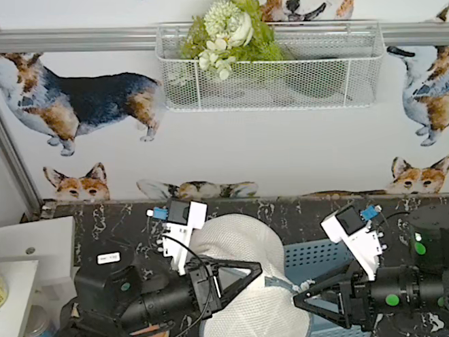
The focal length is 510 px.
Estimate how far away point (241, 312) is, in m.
0.676
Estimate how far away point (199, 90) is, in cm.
89.4
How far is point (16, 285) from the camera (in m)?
0.804
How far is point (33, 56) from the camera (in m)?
0.980
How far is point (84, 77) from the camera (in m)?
1.012
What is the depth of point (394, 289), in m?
0.600
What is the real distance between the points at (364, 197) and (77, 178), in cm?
70.8
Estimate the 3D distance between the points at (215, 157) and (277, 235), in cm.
49.0
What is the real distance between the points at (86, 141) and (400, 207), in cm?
74.8
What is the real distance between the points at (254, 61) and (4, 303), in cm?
55.4
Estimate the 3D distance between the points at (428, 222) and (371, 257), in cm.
9.0
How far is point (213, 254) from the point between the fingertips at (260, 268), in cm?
6.3
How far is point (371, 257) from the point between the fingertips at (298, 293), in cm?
11.1
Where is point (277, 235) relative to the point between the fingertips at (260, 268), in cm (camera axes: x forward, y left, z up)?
10.7, -2.6, 4.4
